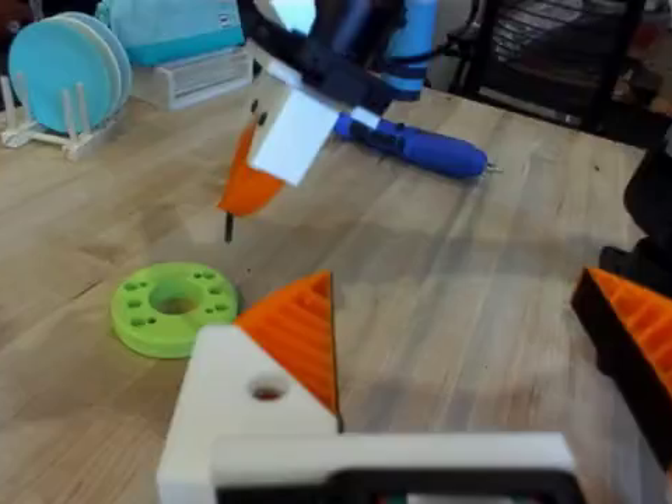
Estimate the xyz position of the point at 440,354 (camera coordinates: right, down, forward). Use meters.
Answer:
(0.083, 0.081, 0.402)

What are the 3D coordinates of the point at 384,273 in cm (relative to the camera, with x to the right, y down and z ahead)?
(4.5, 2.0, 47.7)

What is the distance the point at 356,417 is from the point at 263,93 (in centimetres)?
22.0

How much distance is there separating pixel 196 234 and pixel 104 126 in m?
0.222

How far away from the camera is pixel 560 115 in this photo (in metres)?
1.645

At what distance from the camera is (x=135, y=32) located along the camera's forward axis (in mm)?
650

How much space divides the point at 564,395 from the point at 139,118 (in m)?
0.589

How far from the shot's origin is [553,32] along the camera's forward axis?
156.5 centimetres

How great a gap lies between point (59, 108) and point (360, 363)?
1.498 feet

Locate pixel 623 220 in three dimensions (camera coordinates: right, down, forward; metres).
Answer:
(0.362, -0.040, 0.640)

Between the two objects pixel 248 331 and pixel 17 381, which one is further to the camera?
pixel 17 381

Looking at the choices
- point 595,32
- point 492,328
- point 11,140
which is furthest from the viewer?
point 595,32

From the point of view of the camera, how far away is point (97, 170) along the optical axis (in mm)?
551

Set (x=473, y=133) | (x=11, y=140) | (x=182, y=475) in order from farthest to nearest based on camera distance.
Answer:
(x=473, y=133)
(x=11, y=140)
(x=182, y=475)

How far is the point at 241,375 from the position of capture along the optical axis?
4.44 inches

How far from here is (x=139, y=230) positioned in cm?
47.5

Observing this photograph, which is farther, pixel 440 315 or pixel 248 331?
pixel 440 315

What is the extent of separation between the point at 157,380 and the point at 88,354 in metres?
0.054

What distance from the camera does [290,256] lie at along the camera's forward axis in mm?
477

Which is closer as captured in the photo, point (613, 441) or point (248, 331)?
point (248, 331)

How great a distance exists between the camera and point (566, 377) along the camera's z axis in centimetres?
40.3

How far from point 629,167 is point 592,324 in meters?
0.752

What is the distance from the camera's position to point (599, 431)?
363 millimetres
